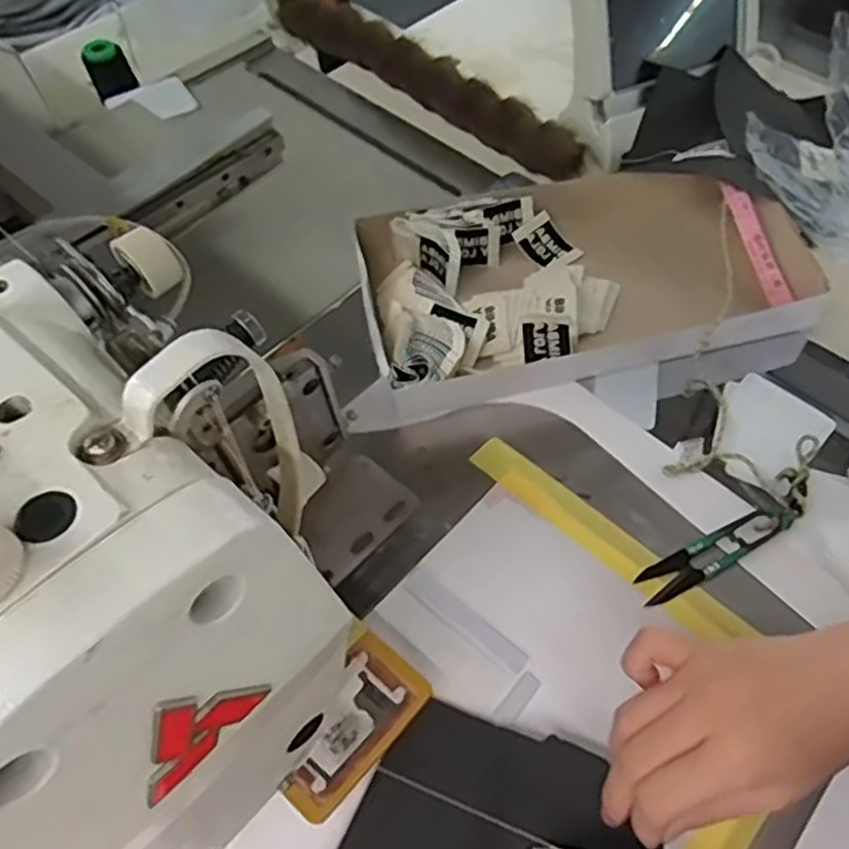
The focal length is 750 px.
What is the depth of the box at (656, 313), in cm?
53.8
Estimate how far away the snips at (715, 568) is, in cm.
44.3
